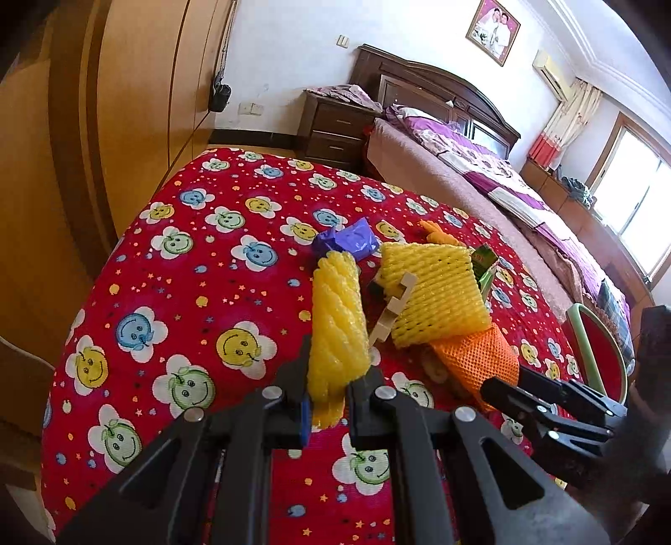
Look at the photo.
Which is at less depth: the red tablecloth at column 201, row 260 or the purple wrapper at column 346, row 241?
The red tablecloth.

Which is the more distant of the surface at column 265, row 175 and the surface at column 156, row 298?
The surface at column 265, row 175.

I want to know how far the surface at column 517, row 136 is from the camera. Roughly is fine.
206 cm.

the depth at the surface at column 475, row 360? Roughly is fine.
16 cm.

